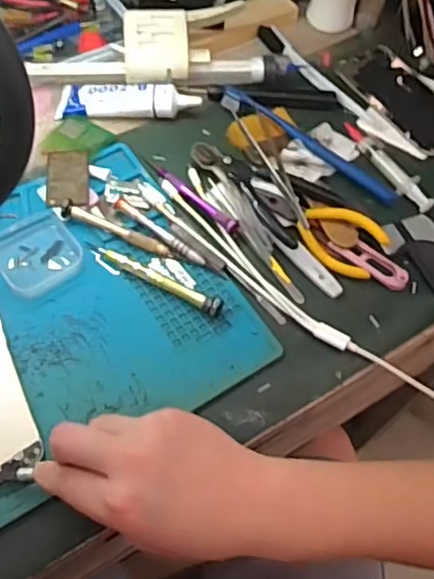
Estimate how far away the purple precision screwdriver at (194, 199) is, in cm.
52.5
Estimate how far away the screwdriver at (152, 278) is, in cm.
48.0
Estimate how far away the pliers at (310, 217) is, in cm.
50.6
